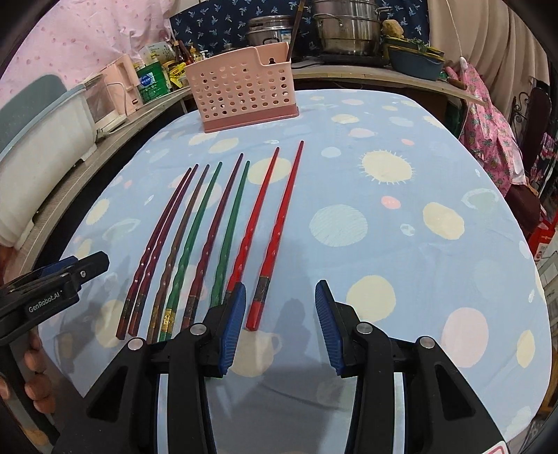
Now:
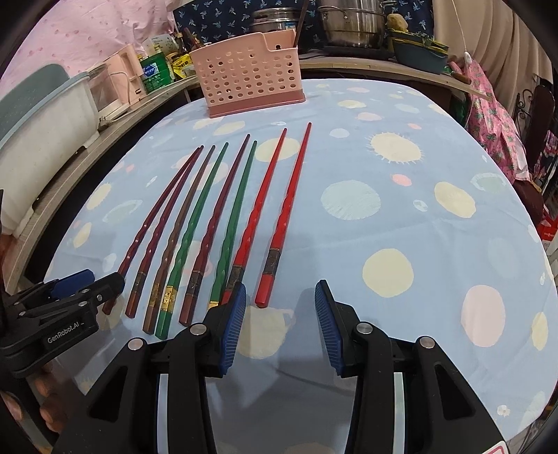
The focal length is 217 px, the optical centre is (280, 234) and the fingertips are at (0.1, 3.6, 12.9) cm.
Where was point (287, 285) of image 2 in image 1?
[276, 311]
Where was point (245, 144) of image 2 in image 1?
[238, 164]
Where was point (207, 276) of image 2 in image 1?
[202, 301]
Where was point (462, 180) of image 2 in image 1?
[452, 199]
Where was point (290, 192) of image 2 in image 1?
[280, 218]
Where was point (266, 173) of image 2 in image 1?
[258, 196]
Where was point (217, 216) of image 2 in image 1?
[211, 242]
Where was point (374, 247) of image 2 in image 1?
[359, 274]
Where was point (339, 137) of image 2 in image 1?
[331, 157]
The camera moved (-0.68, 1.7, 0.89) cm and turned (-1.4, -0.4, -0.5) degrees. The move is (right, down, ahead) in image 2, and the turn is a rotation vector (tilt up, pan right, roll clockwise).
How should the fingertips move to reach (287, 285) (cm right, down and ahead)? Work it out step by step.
In image 1: (276, 311)
Lens distortion: too large to triangulate
Depth by eye ≈ 13.4 cm
Right of the camera = (x - centre x) · depth / focal length = (287 - 280) · 13.4 / 217 = 0.4 cm
Down from the camera = (y - centre y) · depth / focal length = (285 - 234) · 13.4 / 217 = 3.1 cm
From the fingertips = (right, down, depth) - fingertips = (0.4, 3.1, 13.4) - (0.1, 3.6, 12.9) = (0.3, -0.5, 0.5) cm
Between the fingers? maybe
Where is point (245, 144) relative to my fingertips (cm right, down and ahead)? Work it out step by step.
In image 1: (238, 164)
Lens distortion: too large to triangulate
Depth by eye ≈ 25.2 cm
Right of the camera ≈ -4.4 cm
Down from the camera ≈ -11.3 cm
From the fingertips = (right, down, depth) - fingertips = (-4.4, -11.3, 25.2) - (0.1, 3.6, 12.9) = (-4.5, -14.9, 12.3) cm
Between the fingers? no
